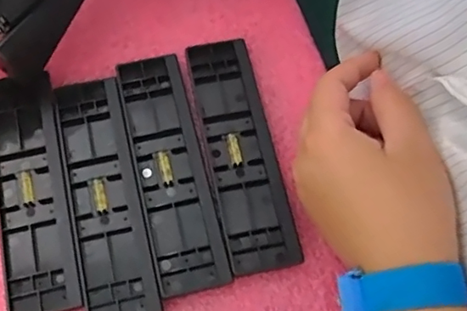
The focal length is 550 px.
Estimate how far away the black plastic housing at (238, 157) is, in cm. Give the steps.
Endpoints: (216, 42), (269, 270)
Actual size ≈ 15.0 cm
Apparent size = √((269 - 216)² + (270 - 42)²) = 234 px
Depth = focal length · actual size / apparent size = 550 · 15.0 / 234 = 35.3 cm
